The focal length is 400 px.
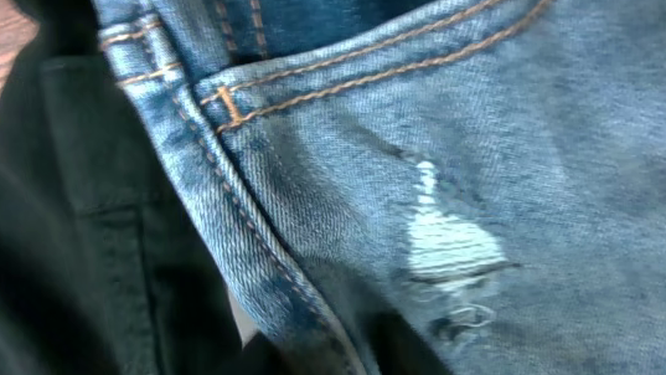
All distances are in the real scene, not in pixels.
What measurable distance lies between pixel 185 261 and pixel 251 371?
4.2 cm

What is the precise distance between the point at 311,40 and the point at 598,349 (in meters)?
0.097

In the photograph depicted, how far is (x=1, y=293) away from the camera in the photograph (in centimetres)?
11.6

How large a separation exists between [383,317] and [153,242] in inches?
2.21

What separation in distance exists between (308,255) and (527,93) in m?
0.053

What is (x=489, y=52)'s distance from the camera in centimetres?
7.5

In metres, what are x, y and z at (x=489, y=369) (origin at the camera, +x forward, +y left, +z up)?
(0.099, -0.039, -0.045)

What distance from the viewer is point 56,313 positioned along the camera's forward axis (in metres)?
0.117

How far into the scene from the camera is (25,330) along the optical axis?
11.6 cm

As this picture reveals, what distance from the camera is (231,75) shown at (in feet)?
0.251

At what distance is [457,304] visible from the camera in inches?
3.58

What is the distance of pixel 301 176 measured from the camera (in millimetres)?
82

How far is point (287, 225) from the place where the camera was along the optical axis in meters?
0.080

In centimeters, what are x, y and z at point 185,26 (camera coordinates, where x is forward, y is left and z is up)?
(7.4, 2.7, 3.0)

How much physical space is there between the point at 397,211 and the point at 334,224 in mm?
13

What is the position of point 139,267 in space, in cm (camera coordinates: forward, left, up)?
(9.4, 4.5, -1.9)

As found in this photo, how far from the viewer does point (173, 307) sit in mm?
96

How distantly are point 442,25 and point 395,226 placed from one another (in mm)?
40
